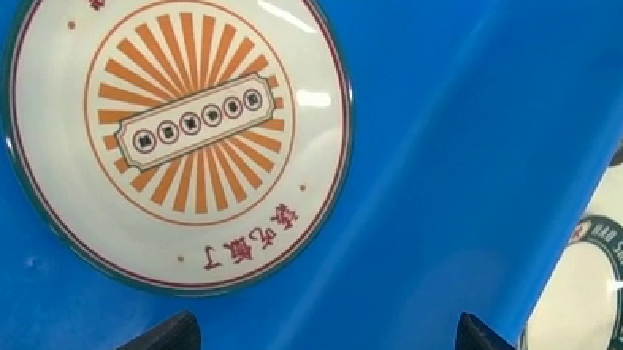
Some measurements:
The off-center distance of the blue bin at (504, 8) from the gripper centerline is 0.120 metres to the right.
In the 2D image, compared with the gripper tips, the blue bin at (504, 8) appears higher.
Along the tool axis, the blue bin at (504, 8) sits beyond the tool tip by 0.354 metres.
